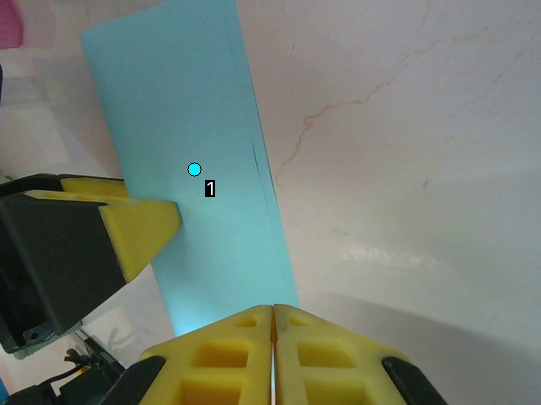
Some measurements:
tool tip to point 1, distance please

9.2 centimeters away.

